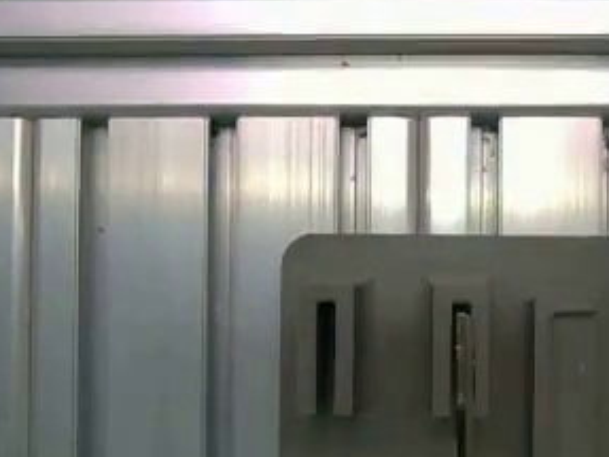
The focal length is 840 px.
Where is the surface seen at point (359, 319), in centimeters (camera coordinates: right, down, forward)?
(1.6, 2.5, 23.4)

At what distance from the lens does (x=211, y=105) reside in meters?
0.266

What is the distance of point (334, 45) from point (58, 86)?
0.086m

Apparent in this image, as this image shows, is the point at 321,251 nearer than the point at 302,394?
No

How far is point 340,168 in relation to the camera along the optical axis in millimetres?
262

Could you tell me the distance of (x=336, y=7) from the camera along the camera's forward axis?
0.261 m

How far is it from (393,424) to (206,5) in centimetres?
13.9

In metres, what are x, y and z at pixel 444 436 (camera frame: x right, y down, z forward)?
(0.041, 0.060, 0.239)

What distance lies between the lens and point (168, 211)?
26.5 cm

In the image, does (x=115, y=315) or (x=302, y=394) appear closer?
(x=302, y=394)

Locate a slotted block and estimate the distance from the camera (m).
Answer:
[461,356], 0.222 m

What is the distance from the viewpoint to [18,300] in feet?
0.886

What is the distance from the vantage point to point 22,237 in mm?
272

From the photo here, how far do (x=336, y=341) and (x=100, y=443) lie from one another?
88 mm

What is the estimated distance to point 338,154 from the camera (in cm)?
26.1

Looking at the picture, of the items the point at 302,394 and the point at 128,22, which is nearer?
the point at 302,394

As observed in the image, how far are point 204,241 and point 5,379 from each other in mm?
75

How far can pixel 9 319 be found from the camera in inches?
10.62
